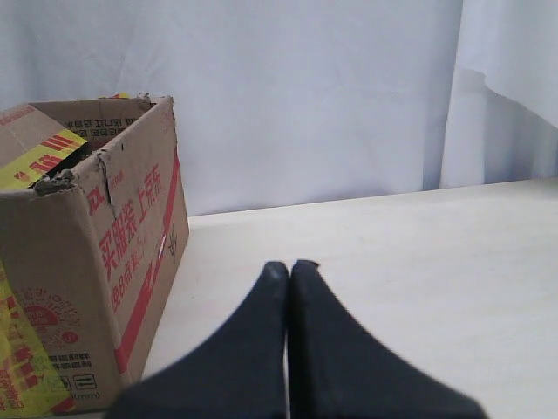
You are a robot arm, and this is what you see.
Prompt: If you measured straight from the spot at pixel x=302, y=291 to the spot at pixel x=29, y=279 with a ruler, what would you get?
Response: ~28.5 cm

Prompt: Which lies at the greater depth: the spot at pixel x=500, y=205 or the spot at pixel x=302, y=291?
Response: The spot at pixel x=500, y=205

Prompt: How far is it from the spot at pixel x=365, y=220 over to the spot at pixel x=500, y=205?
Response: ~21.5 cm

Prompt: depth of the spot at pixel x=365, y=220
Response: ~65.3 cm

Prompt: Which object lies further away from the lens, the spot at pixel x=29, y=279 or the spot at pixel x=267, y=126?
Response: The spot at pixel x=267, y=126

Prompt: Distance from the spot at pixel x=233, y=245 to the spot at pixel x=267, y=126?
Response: ~19.8 cm

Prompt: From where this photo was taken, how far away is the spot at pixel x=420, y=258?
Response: ~54.9 cm

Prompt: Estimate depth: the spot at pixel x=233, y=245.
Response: ~61.0 cm

